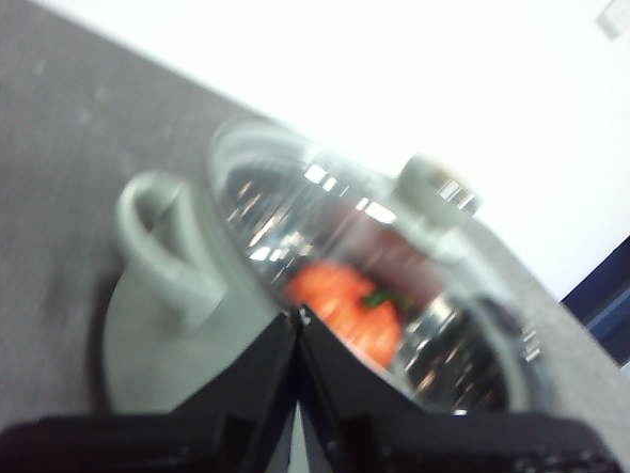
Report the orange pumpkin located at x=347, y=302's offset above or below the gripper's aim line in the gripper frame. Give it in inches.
Move the gripper 2.9 inches down.

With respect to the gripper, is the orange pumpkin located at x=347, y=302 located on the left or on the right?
right

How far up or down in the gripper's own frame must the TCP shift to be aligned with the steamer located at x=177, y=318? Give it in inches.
Move the gripper 1.8 inches down.

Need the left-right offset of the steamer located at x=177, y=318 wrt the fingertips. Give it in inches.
My estimate is 2.1 inches left.

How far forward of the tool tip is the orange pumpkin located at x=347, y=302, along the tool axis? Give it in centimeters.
The orange pumpkin located at x=347, y=302 is 14.0 centimeters ahead.

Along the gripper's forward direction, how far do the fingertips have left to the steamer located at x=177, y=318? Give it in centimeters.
7.6 centimeters ahead.

